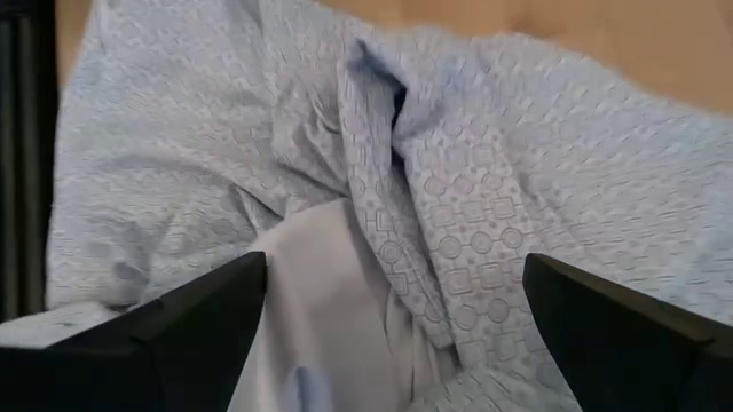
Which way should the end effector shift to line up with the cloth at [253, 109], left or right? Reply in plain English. To line up with the cloth at [253, 109], the gripper must shift left.
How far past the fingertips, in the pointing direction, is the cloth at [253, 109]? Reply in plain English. Looking down the gripper's axis, the fingertips are behind the cloth at [253, 109] by 81 mm.
